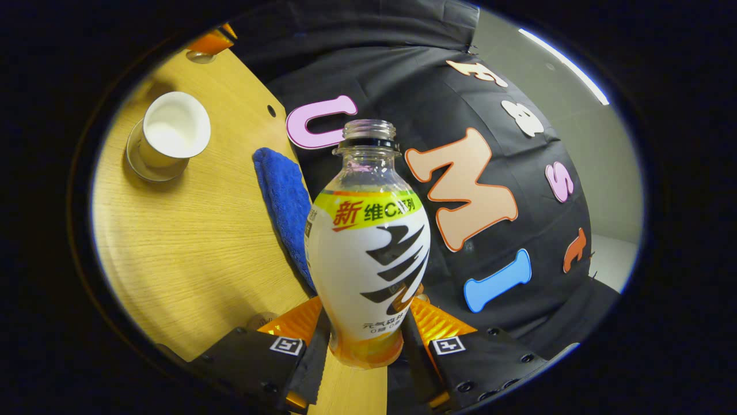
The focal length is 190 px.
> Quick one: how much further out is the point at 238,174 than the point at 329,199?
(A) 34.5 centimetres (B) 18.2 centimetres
(B)
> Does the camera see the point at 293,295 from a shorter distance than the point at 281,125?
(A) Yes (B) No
(A)
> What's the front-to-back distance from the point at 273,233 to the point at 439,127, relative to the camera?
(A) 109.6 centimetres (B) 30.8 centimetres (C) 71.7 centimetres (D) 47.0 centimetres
(B)
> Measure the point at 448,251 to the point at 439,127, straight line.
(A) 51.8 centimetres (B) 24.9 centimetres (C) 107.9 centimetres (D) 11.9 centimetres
(A)
